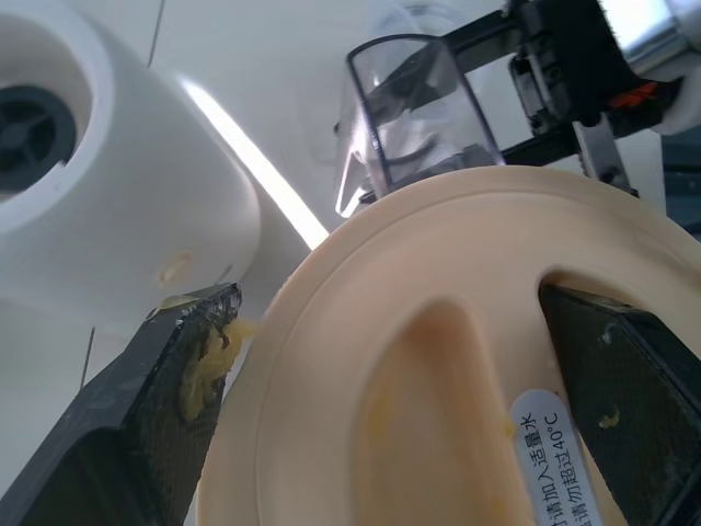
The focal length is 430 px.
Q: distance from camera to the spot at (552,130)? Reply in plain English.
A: Seen from the camera, the spot at (552,130) lies at a depth of 6.3 in.
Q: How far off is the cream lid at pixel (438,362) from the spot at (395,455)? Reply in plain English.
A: The spot at (395,455) and the cream lid at pixel (438,362) sit about 0.9 in from each other.
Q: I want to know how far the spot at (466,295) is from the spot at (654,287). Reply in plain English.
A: Taking depth into account, the spot at (466,295) and the spot at (654,287) are 1.8 in apart.
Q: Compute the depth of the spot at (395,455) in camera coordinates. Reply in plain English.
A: Along the camera's viewing axis, the spot at (395,455) is 3.7 in out.
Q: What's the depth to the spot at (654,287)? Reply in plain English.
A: Along the camera's viewing axis, the spot at (654,287) is 3.9 in out.
